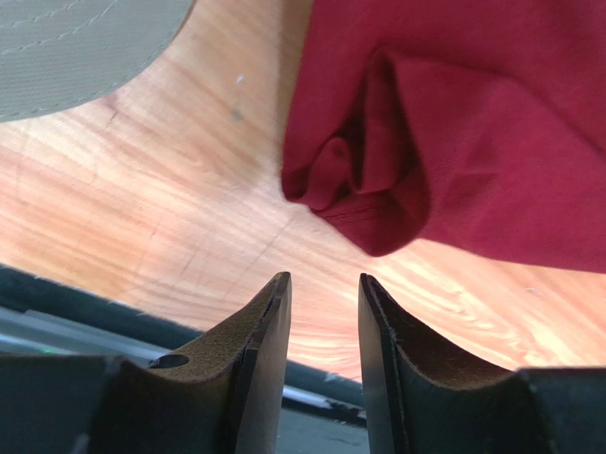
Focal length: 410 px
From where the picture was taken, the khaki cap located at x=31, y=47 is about 4 inches away.
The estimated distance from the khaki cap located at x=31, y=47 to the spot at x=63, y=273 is 4 inches.
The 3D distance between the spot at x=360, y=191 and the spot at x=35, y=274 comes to 6 inches.
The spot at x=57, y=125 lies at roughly 6 inches from the camera.
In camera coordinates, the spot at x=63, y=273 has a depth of 7 inches.
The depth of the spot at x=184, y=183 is 7 inches.
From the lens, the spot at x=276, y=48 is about 6 inches away.
